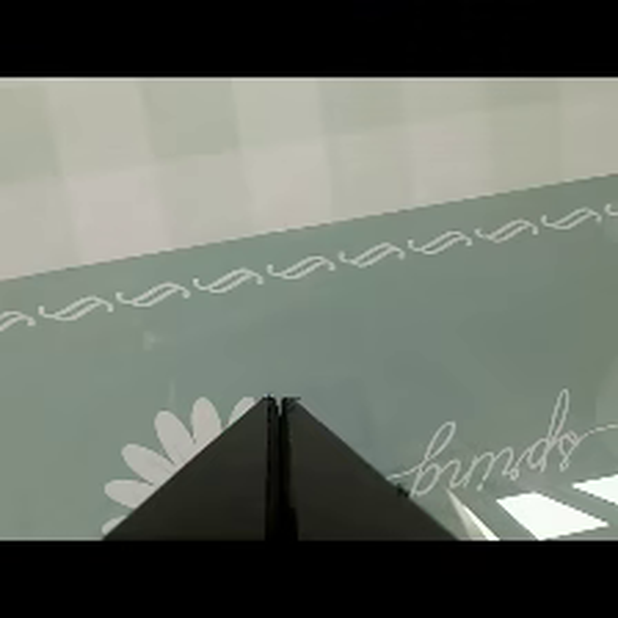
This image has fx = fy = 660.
Can you tell me which is farther away, pixel (561, 321) or pixel (70, 252)?

pixel (561, 321)

What's the camera depth reading for pixel (544, 235)? (in mm)

329

how far is it pixel (70, 252) to pixel (398, 299)
(in mm)

154

What is the distance between the camera and pixel (97, 169)? (in mm)

288

How far away from the viewer does pixel (398, 299) sit? (in mm)

322

